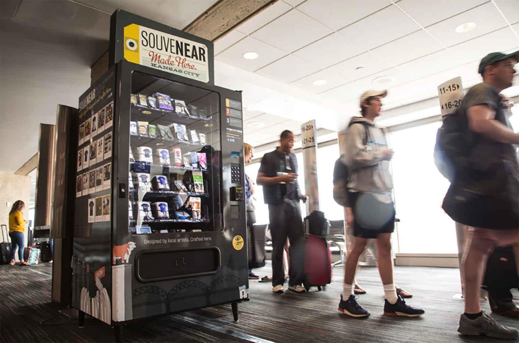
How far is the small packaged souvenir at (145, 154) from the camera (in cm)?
247.3
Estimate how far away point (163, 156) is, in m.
2.627
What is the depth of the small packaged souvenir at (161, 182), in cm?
251.0
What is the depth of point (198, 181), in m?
2.648
